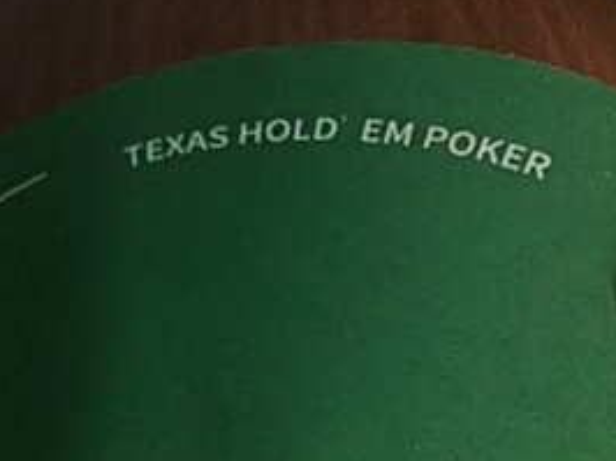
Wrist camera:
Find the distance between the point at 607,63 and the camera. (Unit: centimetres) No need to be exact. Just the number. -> 29
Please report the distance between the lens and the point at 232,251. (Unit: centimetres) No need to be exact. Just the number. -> 27
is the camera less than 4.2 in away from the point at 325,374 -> Nope
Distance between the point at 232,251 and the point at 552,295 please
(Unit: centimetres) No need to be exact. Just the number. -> 11
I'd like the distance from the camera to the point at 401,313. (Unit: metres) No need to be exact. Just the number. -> 0.25
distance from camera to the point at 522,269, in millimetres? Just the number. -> 246
